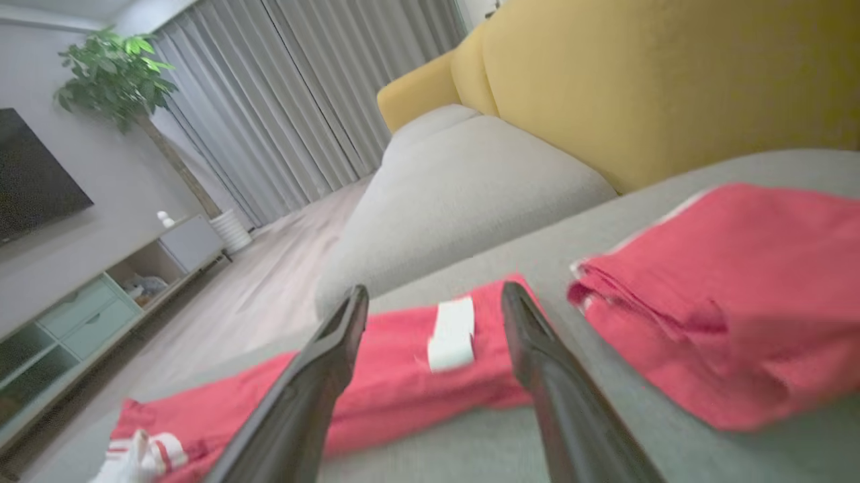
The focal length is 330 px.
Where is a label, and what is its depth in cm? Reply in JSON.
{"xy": [449, 329], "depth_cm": 21.0}
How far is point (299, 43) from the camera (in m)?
3.02
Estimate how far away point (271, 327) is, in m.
1.39
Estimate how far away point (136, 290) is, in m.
2.14
